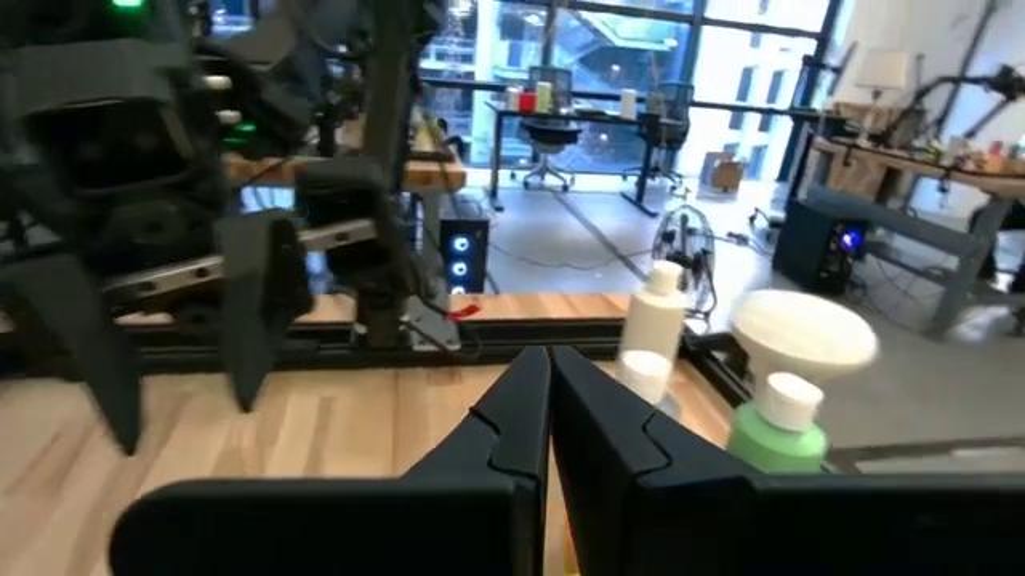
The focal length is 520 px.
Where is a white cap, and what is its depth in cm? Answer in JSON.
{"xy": [643, 367], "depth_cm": 29.8}
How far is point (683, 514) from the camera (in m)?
0.049
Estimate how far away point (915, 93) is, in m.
3.176
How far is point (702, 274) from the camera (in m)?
2.543
